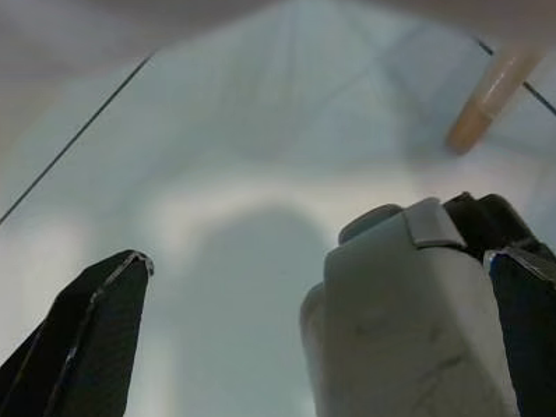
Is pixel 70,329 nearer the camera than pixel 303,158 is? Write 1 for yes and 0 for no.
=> 1
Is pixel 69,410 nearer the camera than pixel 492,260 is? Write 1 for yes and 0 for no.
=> 1
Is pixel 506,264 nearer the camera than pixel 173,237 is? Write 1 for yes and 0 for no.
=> 1
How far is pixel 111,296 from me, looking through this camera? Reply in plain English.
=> From the viewpoint of this photo, pixel 111,296 is 0.094m away.
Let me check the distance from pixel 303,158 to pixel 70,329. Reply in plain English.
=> Pixel 303,158 and pixel 70,329 sit about 0.446m from each other.
